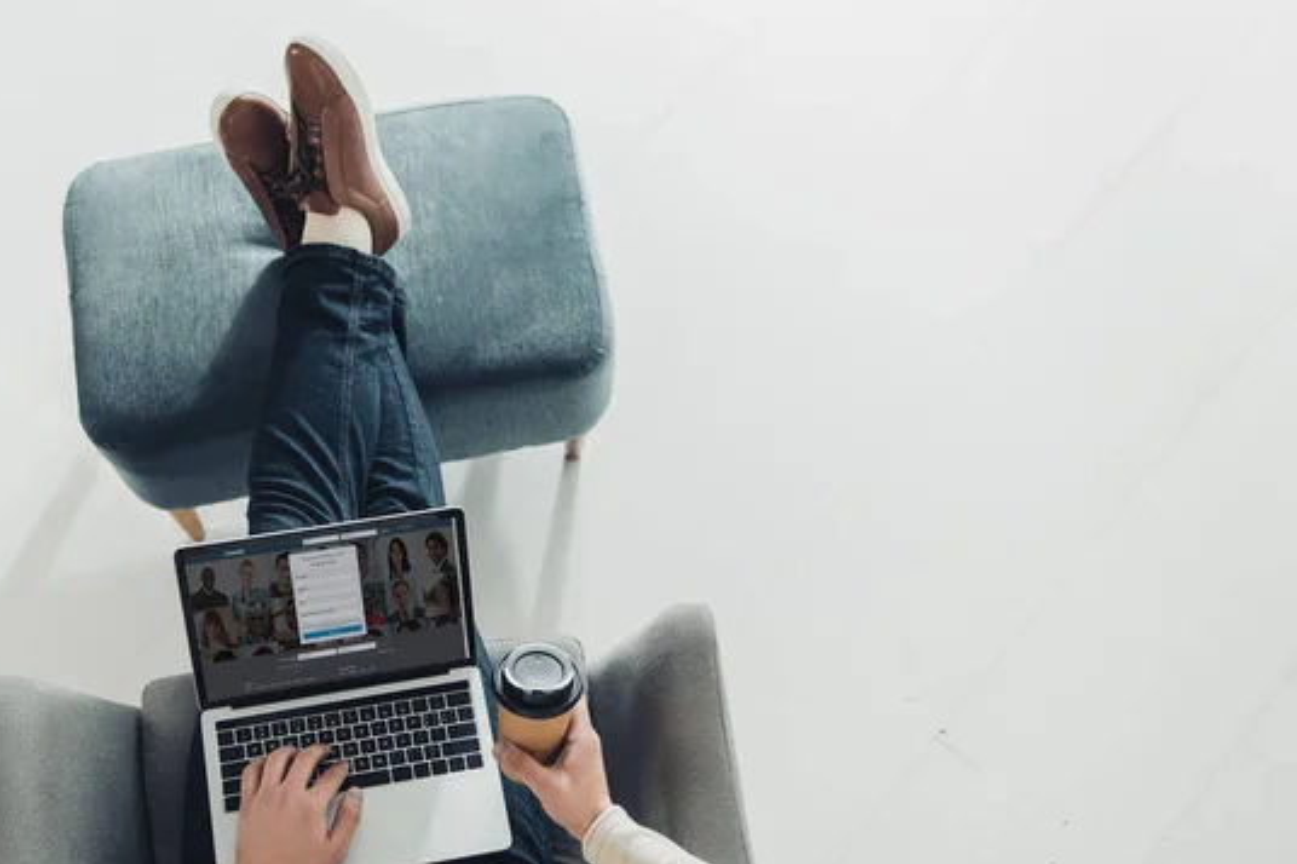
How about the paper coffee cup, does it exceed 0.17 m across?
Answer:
No
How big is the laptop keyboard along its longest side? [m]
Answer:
0.27 m
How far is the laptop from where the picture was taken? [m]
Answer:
1.92 m
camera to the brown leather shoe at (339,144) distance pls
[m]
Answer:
2.16 m
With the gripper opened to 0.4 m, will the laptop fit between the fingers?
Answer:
Yes
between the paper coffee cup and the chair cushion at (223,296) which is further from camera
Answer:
The chair cushion
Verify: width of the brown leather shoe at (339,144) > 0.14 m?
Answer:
No
